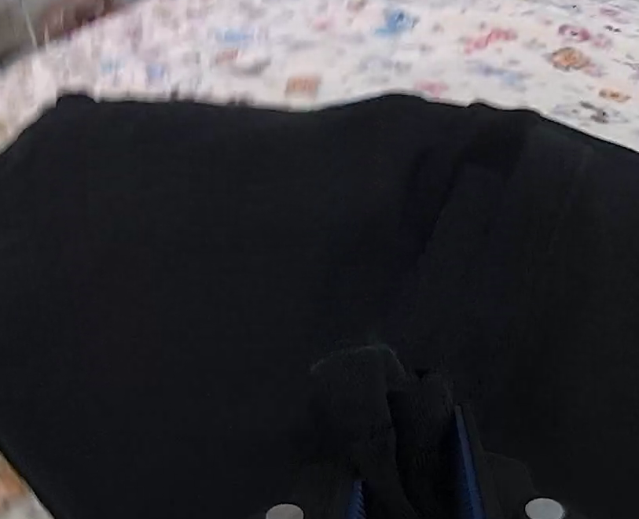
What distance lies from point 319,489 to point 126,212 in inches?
6.76

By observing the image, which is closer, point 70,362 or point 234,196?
point 70,362

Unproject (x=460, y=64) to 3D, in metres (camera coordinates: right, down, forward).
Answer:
(0.105, -0.156, 0.348)

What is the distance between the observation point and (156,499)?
12.0 cm

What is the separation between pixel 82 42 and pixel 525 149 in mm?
662

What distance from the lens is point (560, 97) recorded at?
28.5cm

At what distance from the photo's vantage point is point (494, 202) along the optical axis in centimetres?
17.1

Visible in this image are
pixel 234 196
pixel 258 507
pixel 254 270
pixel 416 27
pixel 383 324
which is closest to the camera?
pixel 258 507

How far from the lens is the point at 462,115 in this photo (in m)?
0.21

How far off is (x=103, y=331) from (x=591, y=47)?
400mm

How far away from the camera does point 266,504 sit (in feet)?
0.38

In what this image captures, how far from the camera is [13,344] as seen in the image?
172 mm

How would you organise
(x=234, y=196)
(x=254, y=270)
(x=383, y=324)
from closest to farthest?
(x=383, y=324), (x=254, y=270), (x=234, y=196)

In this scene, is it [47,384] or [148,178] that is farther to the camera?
[148,178]

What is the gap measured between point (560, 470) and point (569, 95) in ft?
0.88

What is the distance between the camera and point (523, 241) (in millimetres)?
154

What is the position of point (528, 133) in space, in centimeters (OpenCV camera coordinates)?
(8.6, -5.5, 18.6)

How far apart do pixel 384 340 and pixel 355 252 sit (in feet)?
0.14

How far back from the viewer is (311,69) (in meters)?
0.38

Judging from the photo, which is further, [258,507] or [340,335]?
[340,335]

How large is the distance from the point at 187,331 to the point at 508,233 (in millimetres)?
116

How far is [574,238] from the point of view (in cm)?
14.7

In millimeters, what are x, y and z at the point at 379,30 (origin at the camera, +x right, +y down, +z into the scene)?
(49, -223, 432)
